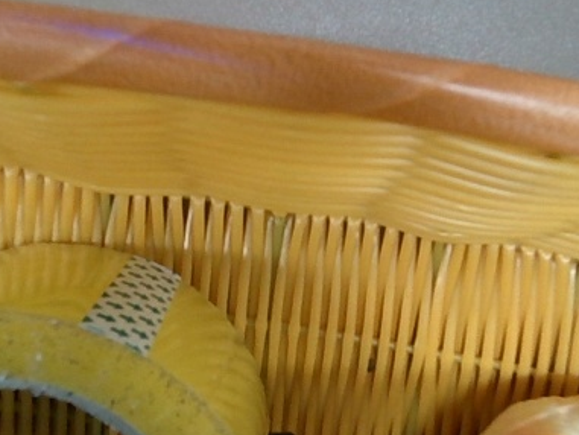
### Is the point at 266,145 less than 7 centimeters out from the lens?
nope

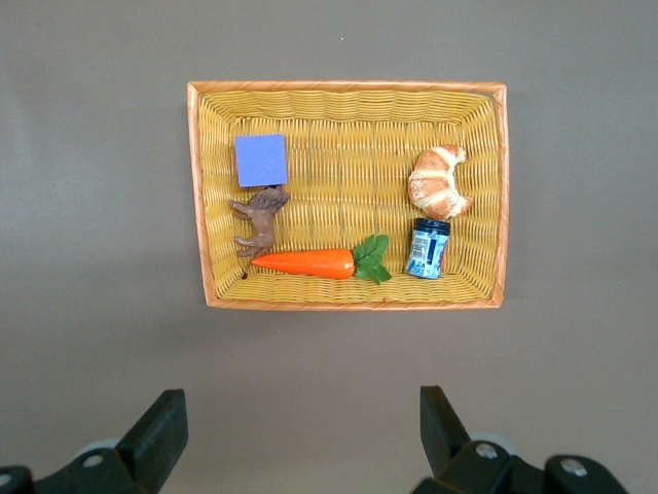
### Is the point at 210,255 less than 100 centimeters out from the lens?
yep

